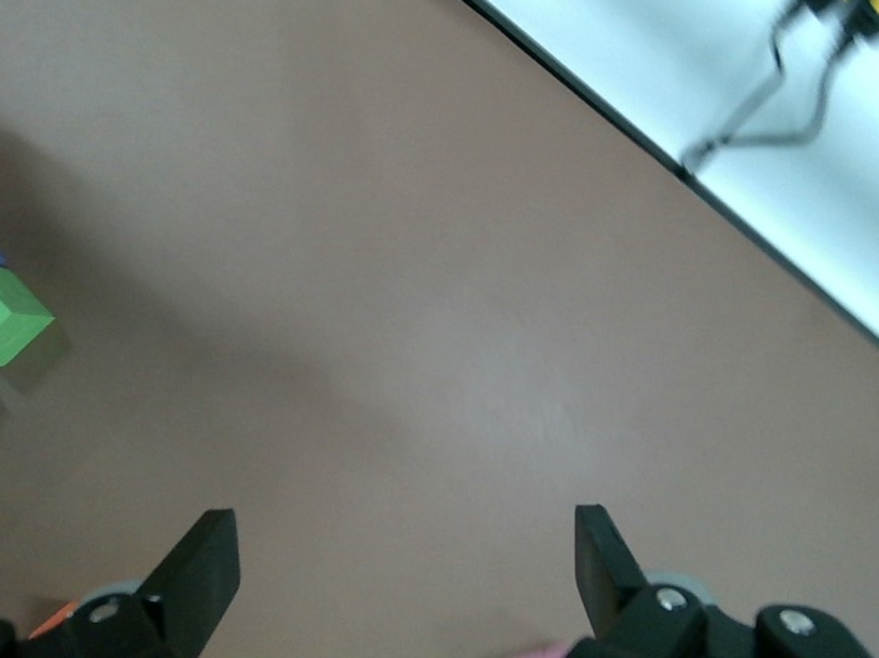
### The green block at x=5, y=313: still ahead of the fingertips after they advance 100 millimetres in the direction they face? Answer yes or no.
Yes

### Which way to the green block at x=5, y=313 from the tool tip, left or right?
Left

